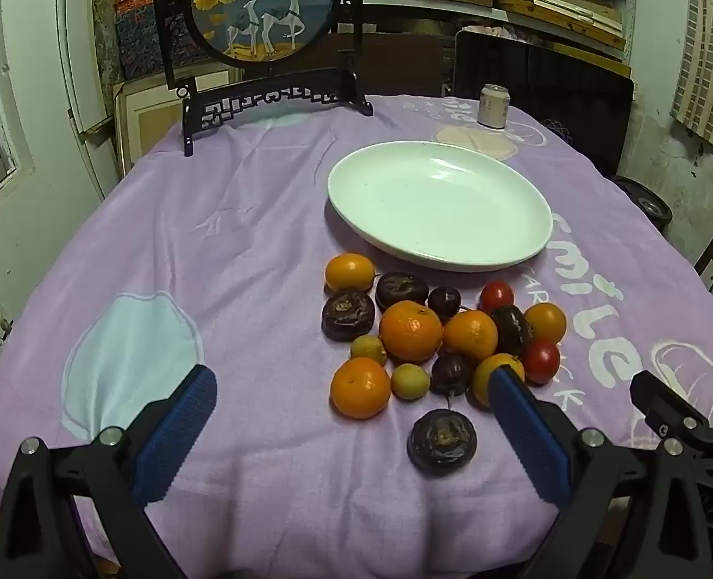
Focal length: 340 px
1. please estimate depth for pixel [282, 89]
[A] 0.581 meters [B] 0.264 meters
A
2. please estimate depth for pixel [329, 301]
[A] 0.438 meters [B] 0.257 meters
B
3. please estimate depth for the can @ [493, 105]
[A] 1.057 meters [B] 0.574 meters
B
